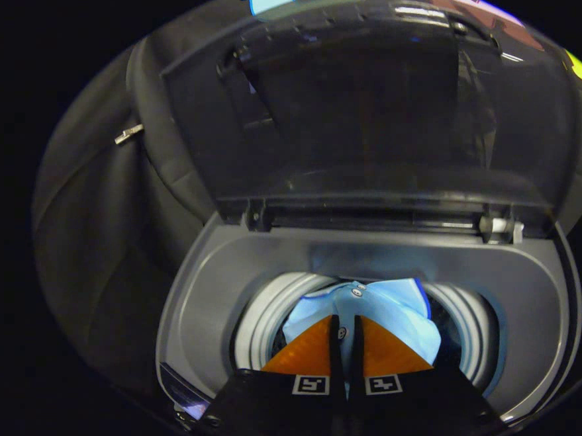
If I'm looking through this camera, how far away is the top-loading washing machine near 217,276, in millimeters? The top-loading washing machine near 217,276 is at a depth of 218 millimeters.
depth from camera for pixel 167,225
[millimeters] The distance between the lens and pixel 167,225 is 764 millimeters.
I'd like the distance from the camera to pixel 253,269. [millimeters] The photo places pixel 253,269 at a depth of 230 millimeters.
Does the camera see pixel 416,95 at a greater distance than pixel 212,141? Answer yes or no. No
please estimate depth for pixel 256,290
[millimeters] The camera is separated from pixel 256,290 by 235 millimeters.
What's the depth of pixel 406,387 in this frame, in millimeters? Pixel 406,387 sits 45 millimeters from the camera.
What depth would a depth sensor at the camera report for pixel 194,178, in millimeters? In this image, the depth of pixel 194,178 is roughly 710 millimeters.
